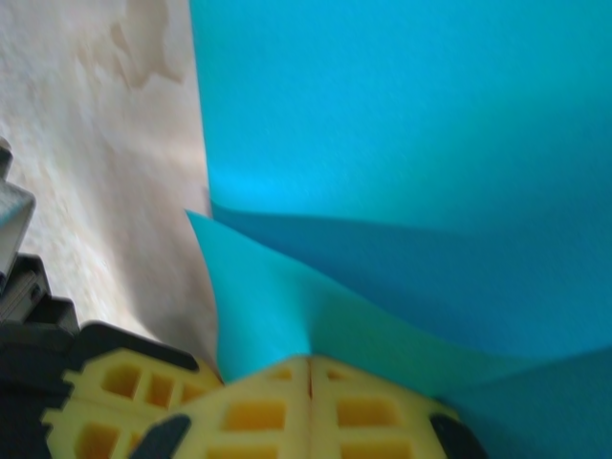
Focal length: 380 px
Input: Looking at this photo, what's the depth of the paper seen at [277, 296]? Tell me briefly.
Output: 9.6 cm, roughly.
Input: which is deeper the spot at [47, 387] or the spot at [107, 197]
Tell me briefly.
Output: the spot at [107, 197]
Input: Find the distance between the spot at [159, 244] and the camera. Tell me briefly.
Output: Roughly 14.1 cm.
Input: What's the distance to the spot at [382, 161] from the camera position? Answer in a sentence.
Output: The camera is 6.5 cm from the spot at [382, 161].
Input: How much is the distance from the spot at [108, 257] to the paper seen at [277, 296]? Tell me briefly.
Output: approx 13.5 cm
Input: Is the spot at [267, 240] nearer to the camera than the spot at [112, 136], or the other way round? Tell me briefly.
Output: Closer: the spot at [267, 240]
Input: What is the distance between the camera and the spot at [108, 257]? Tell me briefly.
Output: Around 19.2 cm.
